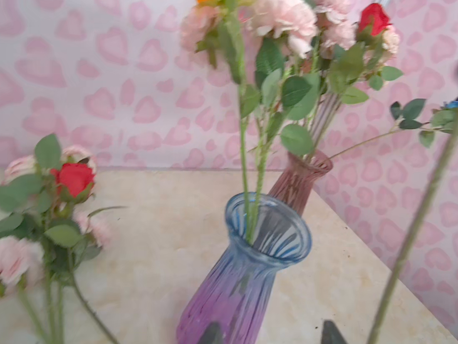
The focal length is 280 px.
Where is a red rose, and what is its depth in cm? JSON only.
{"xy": [76, 175], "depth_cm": 42.2}
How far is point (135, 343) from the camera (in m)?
0.363
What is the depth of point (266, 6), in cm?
29.2
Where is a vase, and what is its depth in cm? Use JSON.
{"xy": [228, 300], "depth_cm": 31.7}
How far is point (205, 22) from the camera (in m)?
0.341
